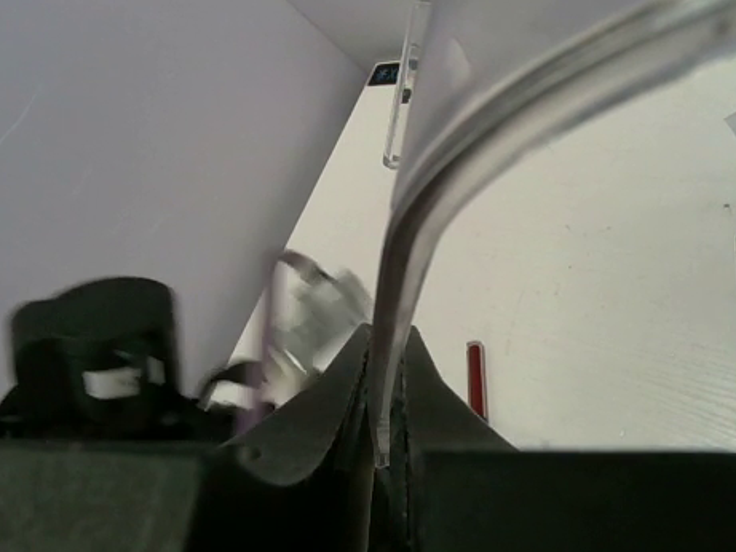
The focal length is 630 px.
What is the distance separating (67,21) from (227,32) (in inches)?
6.85

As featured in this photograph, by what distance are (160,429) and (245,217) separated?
52.2 centimetres

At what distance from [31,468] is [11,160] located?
2.296 ft

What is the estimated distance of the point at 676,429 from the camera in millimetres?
391

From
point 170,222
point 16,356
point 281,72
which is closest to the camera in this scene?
point 16,356

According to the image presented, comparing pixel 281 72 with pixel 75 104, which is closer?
pixel 75 104

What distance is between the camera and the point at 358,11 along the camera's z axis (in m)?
0.74

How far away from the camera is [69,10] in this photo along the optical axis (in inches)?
25.47

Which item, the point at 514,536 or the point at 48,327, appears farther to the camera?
the point at 48,327

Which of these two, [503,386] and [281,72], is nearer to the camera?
[503,386]

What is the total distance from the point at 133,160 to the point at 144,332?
1.565 feet

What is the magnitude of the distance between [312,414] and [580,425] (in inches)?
15.34

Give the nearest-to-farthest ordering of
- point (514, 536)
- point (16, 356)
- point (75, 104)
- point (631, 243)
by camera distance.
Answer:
point (514, 536), point (16, 356), point (631, 243), point (75, 104)

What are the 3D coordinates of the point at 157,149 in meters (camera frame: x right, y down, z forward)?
(-0.237, -0.144, 0.724)

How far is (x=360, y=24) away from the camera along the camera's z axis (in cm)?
77.0

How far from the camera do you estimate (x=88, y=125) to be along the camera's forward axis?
0.68 meters

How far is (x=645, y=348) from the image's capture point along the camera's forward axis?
0.43 m

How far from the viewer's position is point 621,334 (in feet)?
1.46

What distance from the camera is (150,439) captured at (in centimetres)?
30.7

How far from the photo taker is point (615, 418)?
421mm

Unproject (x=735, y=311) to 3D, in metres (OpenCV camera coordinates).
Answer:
(0.244, 0.024, 0.396)

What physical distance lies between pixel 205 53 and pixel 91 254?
0.864ft

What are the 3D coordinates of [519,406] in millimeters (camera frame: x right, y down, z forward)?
(118, 101, 478)
